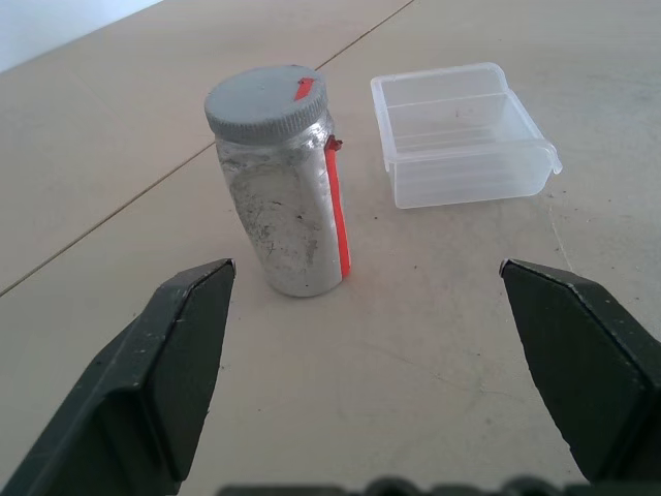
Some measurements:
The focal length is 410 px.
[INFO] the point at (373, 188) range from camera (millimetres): 273
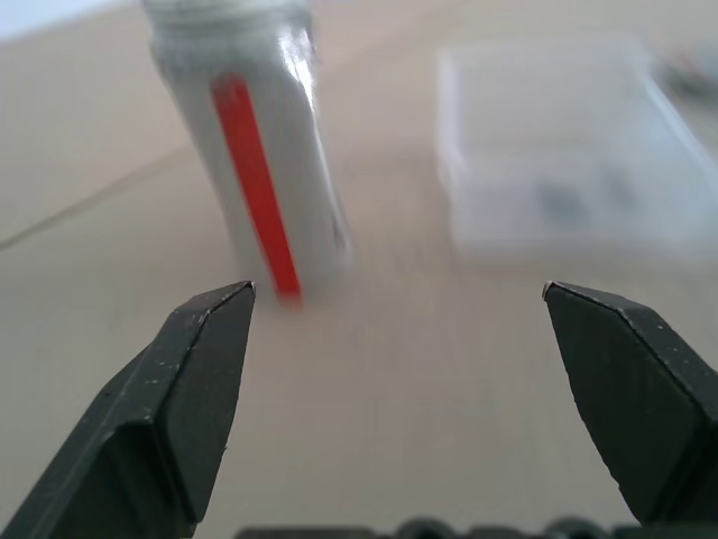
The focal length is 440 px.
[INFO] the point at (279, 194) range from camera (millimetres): 156
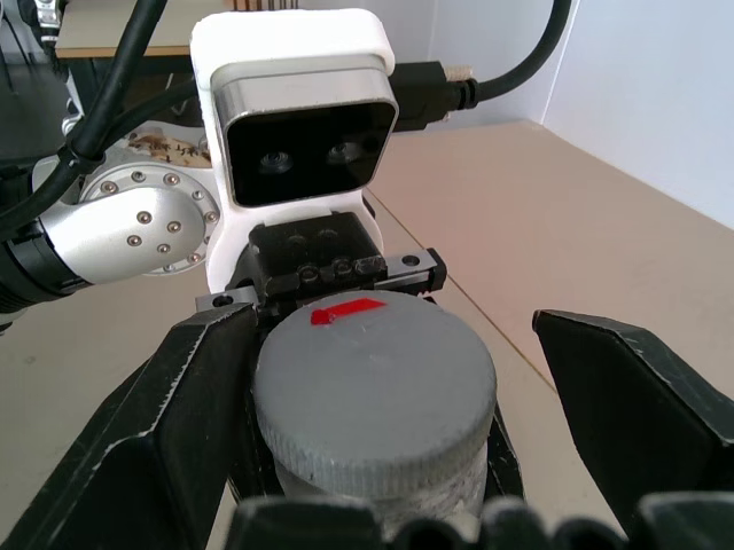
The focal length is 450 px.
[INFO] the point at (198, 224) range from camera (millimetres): 199
